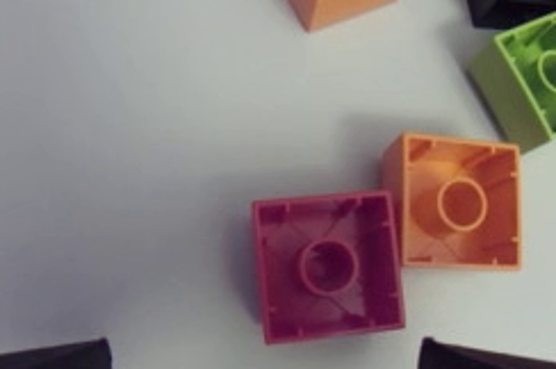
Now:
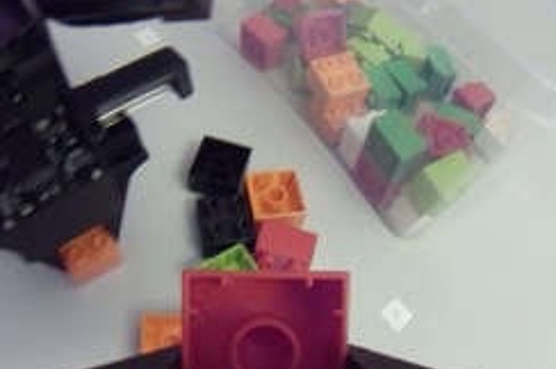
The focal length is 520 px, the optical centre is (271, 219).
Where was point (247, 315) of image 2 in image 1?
moved
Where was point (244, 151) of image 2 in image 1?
out of view
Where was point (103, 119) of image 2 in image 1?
out of view
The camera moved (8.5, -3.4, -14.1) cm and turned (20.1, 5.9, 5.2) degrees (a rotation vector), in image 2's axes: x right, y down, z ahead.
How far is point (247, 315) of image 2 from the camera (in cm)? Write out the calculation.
In image 1: it moved, so can't triangulate
Depth by eye ~ 10.0 cm
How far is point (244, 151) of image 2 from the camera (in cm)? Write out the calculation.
In image 1: out of view, so can't triangulate
Depth by eye ~ 32.1 cm
